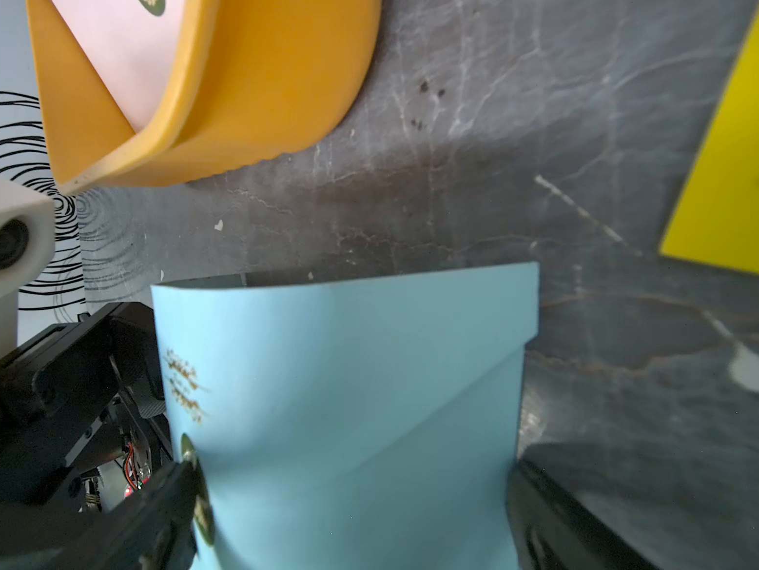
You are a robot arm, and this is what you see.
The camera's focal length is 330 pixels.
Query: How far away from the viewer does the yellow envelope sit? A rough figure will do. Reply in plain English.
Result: The yellow envelope is at a depth of 6 cm.
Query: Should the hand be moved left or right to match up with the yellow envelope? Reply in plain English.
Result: Horizontally, the yellow envelope is offset from the gripper to the right.
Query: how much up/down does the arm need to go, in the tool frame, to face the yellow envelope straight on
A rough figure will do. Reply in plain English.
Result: The up/down move of the end effector in its own frame that lines it up with the yellow envelope is 7 cm up.
